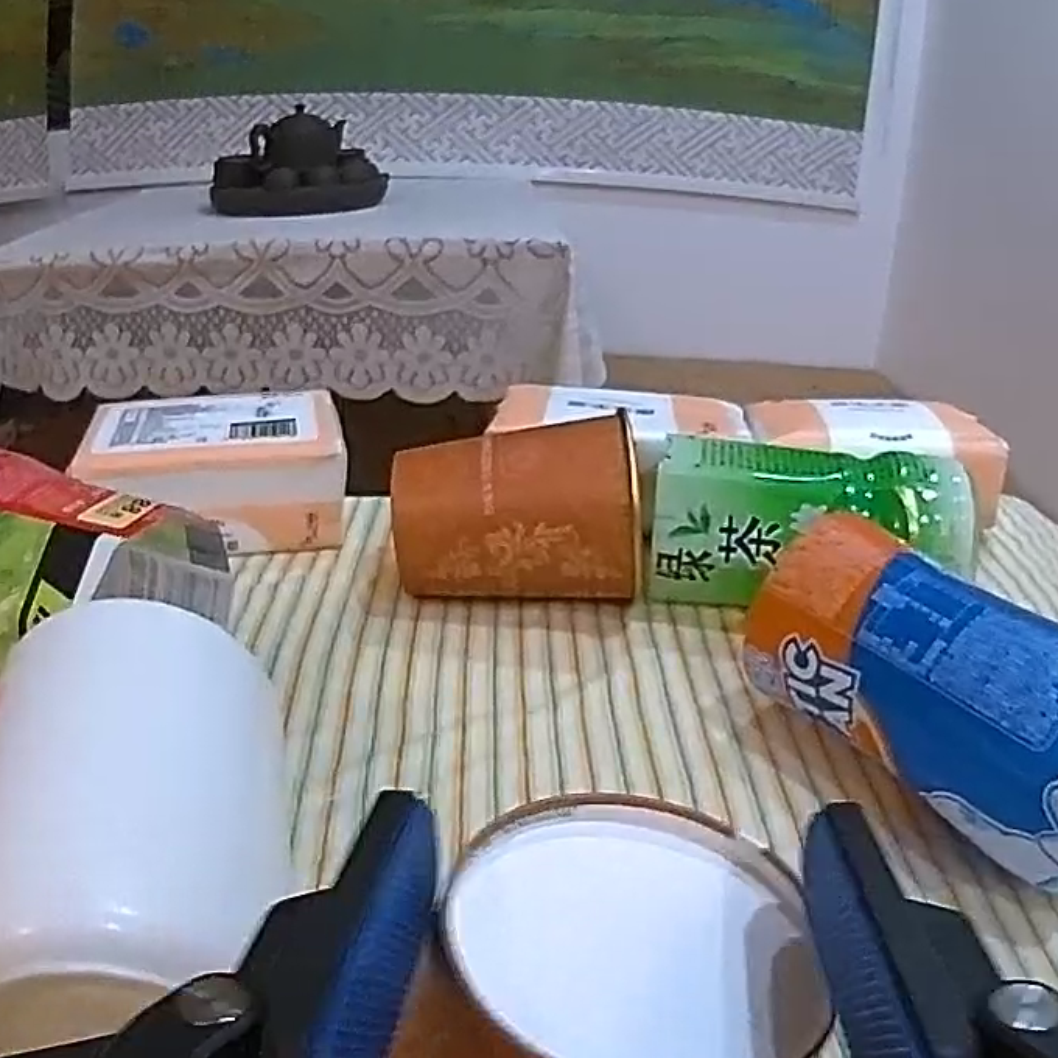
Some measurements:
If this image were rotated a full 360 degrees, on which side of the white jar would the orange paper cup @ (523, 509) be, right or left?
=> right
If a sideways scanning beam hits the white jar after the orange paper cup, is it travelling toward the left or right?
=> left
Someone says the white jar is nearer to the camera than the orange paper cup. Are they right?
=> yes
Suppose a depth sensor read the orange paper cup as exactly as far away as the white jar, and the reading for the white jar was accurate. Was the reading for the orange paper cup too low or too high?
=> too low
